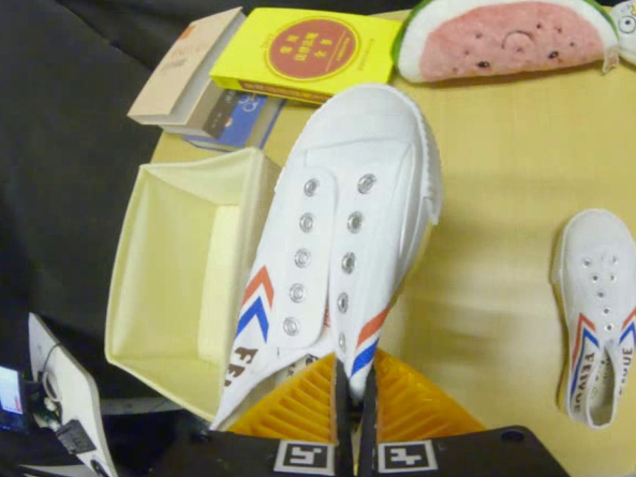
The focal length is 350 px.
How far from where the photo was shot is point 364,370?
4.70 inches

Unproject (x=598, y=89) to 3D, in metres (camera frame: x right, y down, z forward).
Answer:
(0.363, -0.214, 0.296)

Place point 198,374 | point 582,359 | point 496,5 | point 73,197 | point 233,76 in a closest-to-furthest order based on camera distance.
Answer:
point 582,359
point 496,5
point 198,374
point 233,76
point 73,197

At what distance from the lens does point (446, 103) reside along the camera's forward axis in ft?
1.30

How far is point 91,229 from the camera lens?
0.89 metres

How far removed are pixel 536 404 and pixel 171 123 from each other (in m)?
0.66

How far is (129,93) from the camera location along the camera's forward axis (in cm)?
82.0

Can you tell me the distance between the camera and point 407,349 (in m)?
0.34

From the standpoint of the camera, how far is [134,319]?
14.72 inches

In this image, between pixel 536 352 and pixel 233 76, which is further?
pixel 233 76

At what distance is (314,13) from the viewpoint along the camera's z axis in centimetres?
42.9

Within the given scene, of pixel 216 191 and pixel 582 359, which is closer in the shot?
pixel 582 359

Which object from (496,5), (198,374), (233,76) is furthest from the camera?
(233,76)

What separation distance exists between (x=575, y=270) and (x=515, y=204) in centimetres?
11.2

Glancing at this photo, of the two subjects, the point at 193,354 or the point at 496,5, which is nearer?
the point at 496,5

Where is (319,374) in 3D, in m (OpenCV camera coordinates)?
(-0.001, 0.060, 0.123)

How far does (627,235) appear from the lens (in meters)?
0.23

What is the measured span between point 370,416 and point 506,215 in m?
0.31

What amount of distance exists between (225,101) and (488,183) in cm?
41.0

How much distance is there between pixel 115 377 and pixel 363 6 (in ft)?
4.77

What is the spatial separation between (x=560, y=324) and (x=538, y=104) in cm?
30.5

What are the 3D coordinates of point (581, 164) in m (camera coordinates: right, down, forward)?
(0.295, -0.088, 0.297)

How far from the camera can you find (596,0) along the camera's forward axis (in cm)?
30.6
